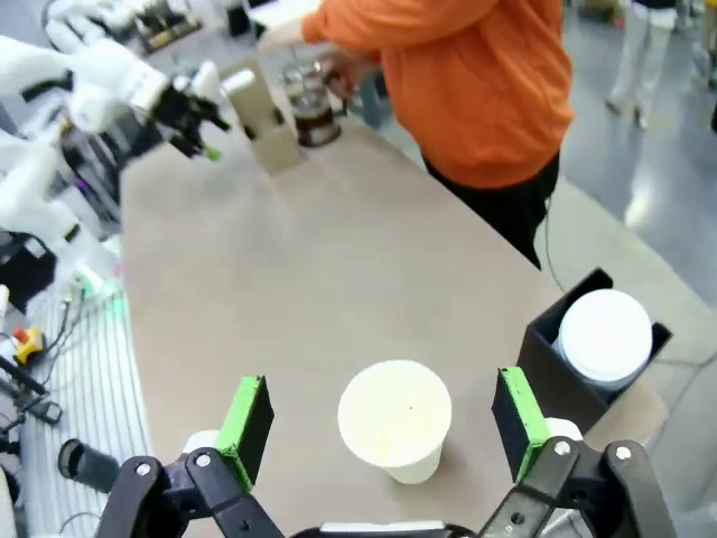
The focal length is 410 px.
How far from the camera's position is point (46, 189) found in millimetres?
746

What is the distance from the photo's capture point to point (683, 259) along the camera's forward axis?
4.756 ft

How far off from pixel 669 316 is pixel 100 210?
3104 mm

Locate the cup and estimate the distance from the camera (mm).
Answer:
(394, 416), 336 mm

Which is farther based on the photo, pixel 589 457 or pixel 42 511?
pixel 42 511

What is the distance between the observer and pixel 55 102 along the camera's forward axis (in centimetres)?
229.1

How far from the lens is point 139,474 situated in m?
0.083

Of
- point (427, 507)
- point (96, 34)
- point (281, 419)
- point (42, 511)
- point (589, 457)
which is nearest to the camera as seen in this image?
point (589, 457)

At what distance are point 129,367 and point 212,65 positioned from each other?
0.633 m

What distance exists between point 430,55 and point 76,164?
7.623 feet

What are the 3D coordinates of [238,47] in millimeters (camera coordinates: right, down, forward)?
(-1342, -2567, 3919)

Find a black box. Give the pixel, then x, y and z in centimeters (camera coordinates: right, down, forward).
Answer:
[538,349], at (16.6, 6.6, 34.9)

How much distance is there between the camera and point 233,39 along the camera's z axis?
4243 mm

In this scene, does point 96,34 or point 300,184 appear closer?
point 300,184

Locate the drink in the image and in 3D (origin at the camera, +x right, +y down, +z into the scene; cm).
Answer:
(315, 124), at (-9.0, -32.0, 81.2)

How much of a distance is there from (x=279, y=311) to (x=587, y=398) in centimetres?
43.6

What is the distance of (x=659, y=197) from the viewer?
169.8 cm

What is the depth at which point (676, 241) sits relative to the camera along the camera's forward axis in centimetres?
151.7

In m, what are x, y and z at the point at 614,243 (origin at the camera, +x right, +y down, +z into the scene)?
(1.161, -0.155, 1.596)

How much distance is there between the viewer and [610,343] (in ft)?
1.017
